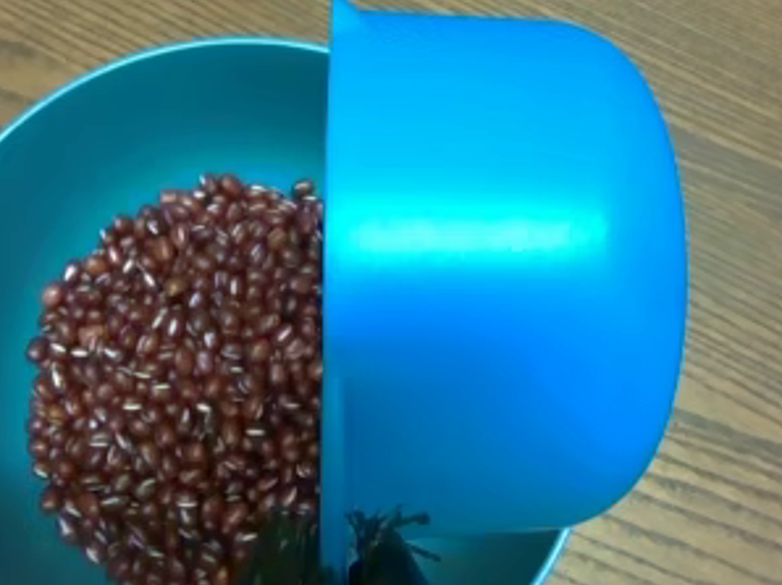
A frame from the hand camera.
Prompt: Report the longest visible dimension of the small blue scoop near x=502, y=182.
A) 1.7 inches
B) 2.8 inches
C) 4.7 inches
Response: B

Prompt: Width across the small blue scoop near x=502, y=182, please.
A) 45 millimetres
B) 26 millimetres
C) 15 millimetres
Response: A

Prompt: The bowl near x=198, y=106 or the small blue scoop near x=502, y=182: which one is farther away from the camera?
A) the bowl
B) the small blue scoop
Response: A

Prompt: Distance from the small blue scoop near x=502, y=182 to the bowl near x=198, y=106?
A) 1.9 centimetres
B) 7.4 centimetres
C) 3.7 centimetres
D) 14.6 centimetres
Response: D

